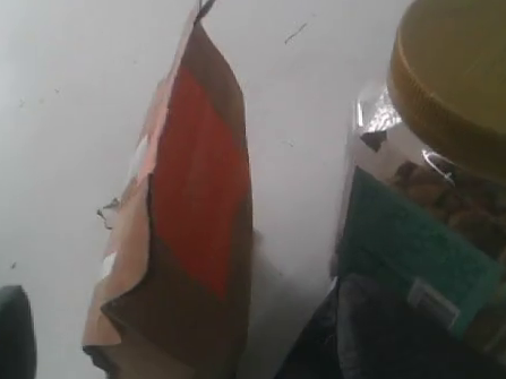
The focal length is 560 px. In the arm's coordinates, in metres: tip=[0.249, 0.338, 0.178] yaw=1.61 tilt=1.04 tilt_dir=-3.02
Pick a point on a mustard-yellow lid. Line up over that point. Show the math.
Mustard-yellow lid: at (470, 63)
Spot straight below the gripper: below the picture
Offset right in the picture ≈ 0.091 m
Offset up in the picture ≈ 0.090 m
Picture right, in the arm's axes = (cos(yaw), sin(yaw)) = (cos(1.61), sin(1.61)) = (-0.039, 0.999)
Picture up, in the arm's axes = (-sin(yaw), cos(yaw)) = (-0.999, -0.039)
Move = offset right × picture right + offset up × picture up = 0.091 × (-0.039, 0.999) + 0.090 × (-0.999, -0.039) = (-0.093, 0.087) m
New position = tip + move = (0.249, 0.338) + (-0.093, 0.087) = (0.156, 0.425) m
Length of the move = √((-0.093)² + 0.087²) = 0.127 m
Lined up already (within 0.02 m)? 0.127 ≥ 0.02, so no
